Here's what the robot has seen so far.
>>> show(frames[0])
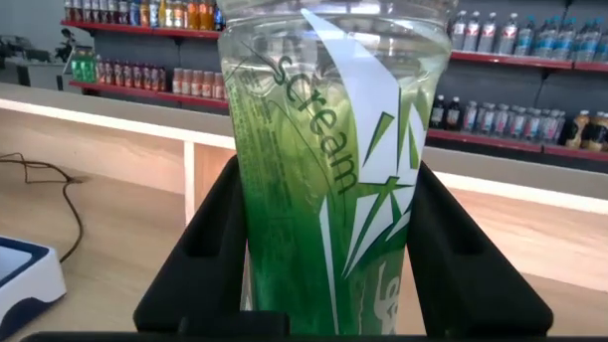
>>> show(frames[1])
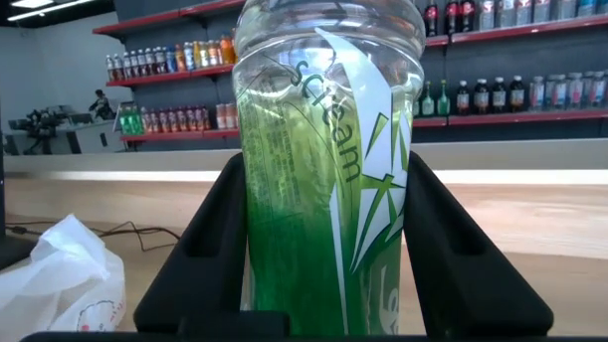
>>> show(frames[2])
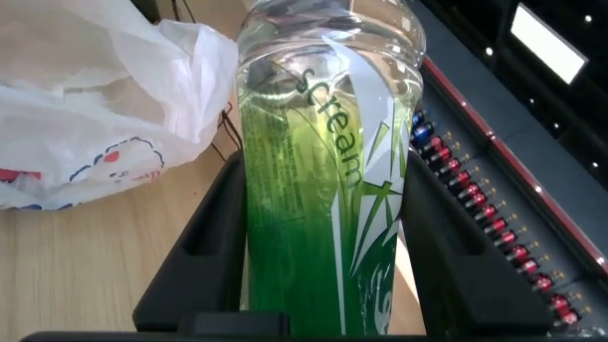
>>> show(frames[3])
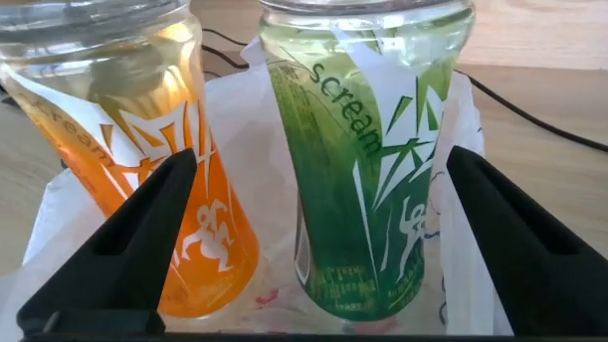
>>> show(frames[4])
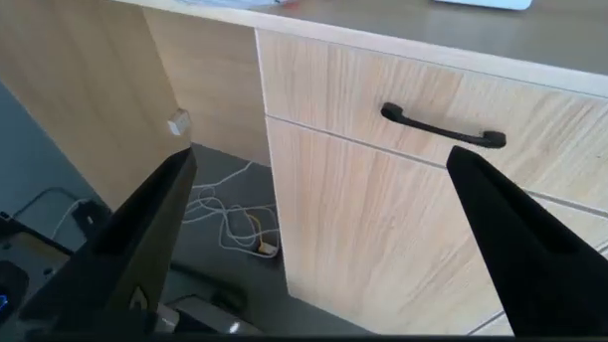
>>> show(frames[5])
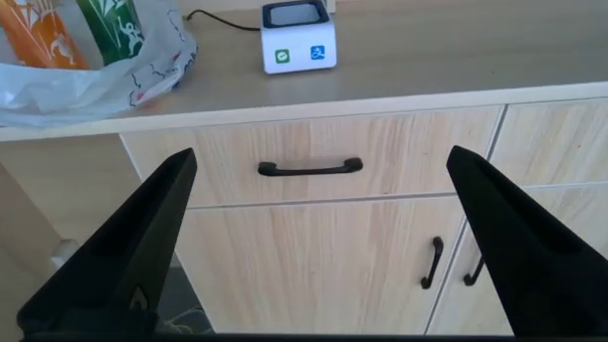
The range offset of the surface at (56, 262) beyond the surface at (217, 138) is 34.9 inches.
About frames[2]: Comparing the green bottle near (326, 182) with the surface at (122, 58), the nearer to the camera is the green bottle near (326, 182).
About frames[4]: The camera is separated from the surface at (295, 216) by 22.7 inches.
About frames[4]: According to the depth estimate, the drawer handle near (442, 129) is 11.7 inches from the camera.
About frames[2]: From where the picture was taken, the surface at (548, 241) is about 67.3 inches away.
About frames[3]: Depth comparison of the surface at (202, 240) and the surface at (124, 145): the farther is the surface at (202, 240).
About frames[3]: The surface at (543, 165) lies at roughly 10.3 inches from the camera.
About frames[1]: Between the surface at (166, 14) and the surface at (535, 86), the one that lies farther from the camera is the surface at (166, 14).
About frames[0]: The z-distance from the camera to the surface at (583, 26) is 61.4 inches.
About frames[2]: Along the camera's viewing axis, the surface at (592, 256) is 63.5 inches out.
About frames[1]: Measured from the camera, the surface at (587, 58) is 64.6 inches away.
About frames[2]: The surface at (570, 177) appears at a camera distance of 70.5 inches.
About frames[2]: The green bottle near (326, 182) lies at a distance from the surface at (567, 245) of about 84.3 inches.
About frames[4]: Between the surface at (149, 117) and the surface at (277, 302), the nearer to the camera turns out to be the surface at (277, 302).
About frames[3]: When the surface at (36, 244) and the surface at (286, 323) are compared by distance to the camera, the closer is the surface at (286, 323).
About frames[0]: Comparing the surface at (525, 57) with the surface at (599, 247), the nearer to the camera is the surface at (599, 247).
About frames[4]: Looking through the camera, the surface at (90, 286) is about 2.5 inches away.
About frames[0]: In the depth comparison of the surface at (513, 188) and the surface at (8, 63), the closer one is the surface at (513, 188).
